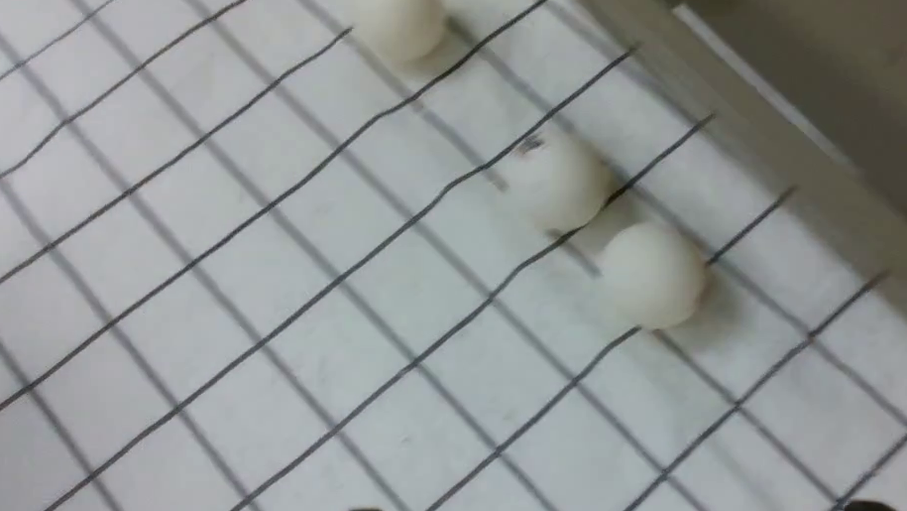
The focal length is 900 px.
(1) Does the printed ball surpass 60 mm in width? Reply YES or NO.
Solution: NO
(2) What depth does the camera see the printed ball at? Answer in millimeters.
Solution: 332 mm
